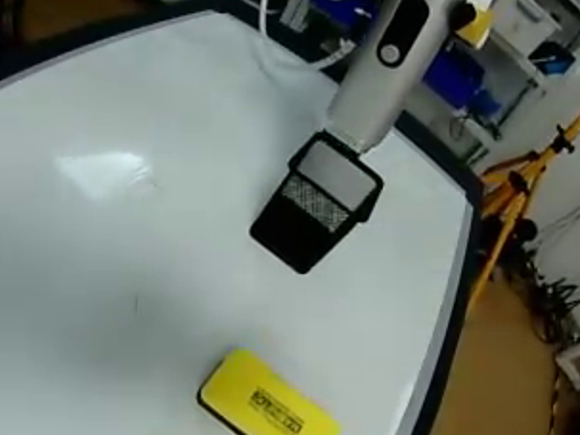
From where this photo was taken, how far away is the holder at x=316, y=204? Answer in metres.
0.336 metres.
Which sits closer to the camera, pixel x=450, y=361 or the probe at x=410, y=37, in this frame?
The probe at x=410, y=37.
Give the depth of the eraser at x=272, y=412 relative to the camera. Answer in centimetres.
26.5 centimetres.
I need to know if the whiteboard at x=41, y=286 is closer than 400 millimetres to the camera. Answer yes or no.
Yes.
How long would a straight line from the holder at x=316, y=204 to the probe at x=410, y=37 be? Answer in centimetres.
15.5 centimetres.
